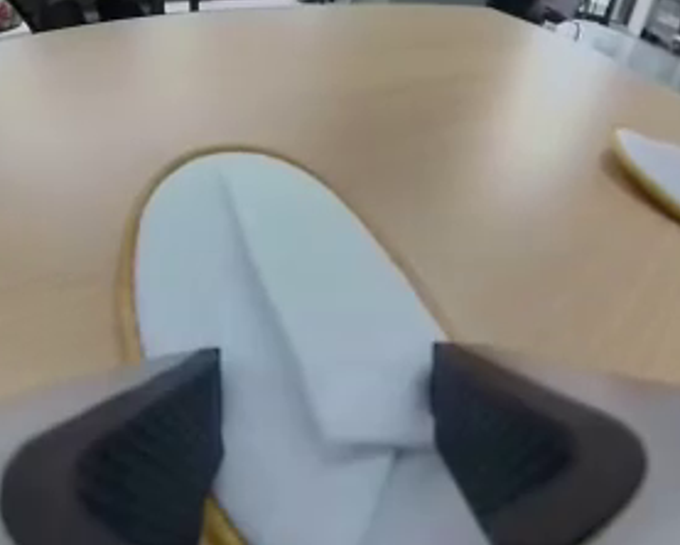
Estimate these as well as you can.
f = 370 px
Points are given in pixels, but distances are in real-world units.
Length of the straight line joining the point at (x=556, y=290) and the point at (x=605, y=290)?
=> 1.2 inches.
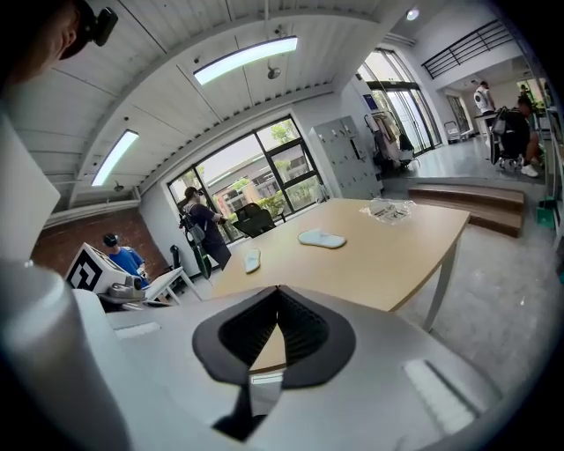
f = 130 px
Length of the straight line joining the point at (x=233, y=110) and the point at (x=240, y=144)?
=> 30.6 inches.
